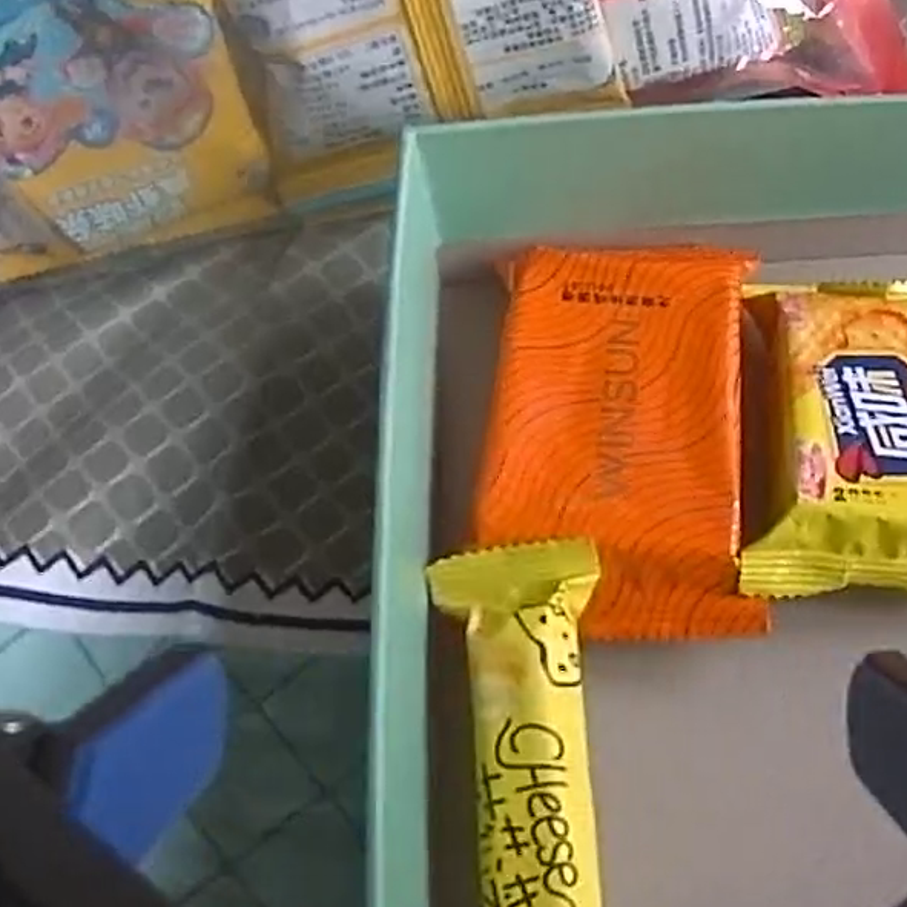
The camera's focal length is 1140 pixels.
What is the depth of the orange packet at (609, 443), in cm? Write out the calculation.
True span ≈ 5.7 cm
Endpoints: (486, 445), (741, 442)
Span in pixels = √((741 − 486)² + (445 − 442)²) = 255 px
Depth = focal length × true span / span in pixels = 1140 × 5.7 / 255 = 25.5 cm
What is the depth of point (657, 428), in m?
0.26
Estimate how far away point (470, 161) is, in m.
0.28
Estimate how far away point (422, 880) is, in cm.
19.6
